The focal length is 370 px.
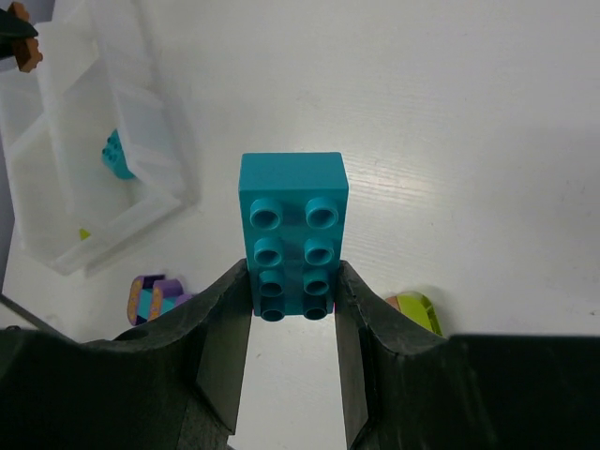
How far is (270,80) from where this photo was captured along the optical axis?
1.320 ft

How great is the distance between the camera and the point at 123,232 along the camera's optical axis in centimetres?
45.6

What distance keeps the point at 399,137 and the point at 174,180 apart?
26.4cm

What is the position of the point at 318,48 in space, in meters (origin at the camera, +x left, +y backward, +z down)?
(-0.012, -0.377, -0.179)

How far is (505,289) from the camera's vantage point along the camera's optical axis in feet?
0.942

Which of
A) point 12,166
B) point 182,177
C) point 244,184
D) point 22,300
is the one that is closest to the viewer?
point 244,184

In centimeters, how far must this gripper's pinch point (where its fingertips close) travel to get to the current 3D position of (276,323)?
25.0

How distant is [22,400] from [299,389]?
0.365m

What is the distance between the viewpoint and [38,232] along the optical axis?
500mm

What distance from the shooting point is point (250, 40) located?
1.372 ft

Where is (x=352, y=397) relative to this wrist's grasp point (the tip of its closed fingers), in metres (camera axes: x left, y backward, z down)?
(-0.016, 0.063, 0.023)

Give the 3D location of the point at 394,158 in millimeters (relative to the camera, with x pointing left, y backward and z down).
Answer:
(-79, -334, -58)

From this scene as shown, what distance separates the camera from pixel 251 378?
39.3 cm

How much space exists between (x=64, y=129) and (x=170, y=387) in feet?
1.673

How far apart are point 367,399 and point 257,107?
386 mm

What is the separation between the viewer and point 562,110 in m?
0.276

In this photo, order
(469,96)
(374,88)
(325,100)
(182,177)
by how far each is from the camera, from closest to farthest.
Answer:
(469,96), (374,88), (325,100), (182,177)

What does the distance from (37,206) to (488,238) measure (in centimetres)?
56.7

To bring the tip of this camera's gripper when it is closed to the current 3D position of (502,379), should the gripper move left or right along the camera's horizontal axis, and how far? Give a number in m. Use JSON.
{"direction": "right", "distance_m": 0.022}

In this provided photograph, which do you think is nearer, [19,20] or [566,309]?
[566,309]

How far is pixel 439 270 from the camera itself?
1.020 feet

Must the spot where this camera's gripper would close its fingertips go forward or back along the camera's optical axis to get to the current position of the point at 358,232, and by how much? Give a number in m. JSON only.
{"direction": "forward", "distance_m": 0.197}

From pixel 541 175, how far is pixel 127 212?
16.70 inches

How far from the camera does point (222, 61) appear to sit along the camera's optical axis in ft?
1.432

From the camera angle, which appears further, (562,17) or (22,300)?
(22,300)

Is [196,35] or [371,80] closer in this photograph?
[371,80]

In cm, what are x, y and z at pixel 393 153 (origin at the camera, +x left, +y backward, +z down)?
(-7.9, -33.5, -6.3)
